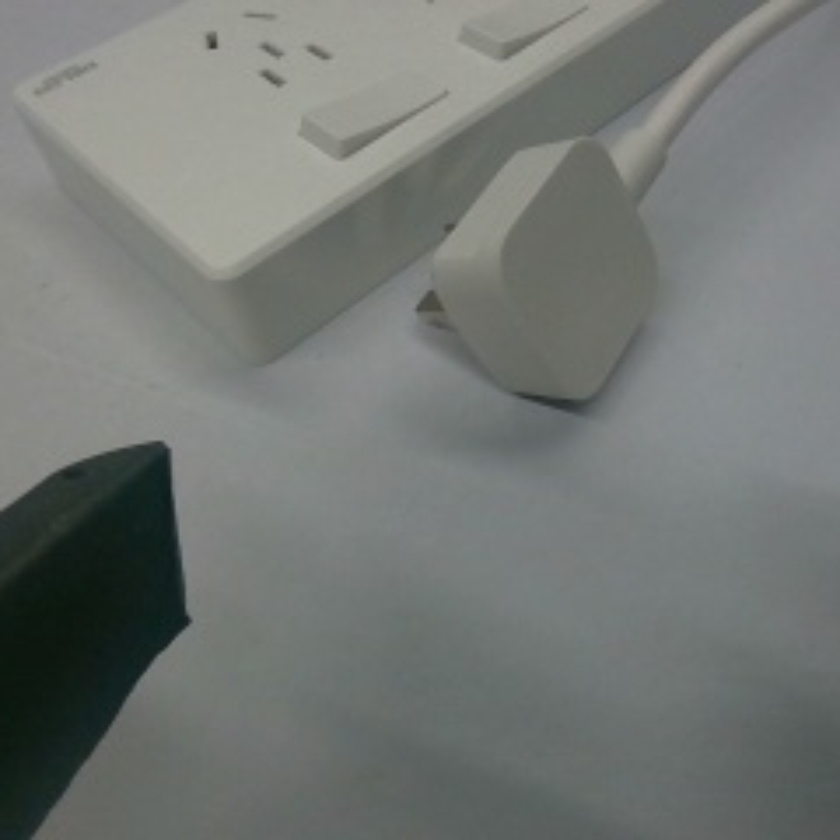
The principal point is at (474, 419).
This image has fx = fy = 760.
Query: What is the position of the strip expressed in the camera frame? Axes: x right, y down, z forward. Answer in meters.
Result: (-0.032, -0.059, 0.149)
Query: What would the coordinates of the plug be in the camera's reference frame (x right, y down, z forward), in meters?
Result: (0.012, -0.025, 0.122)
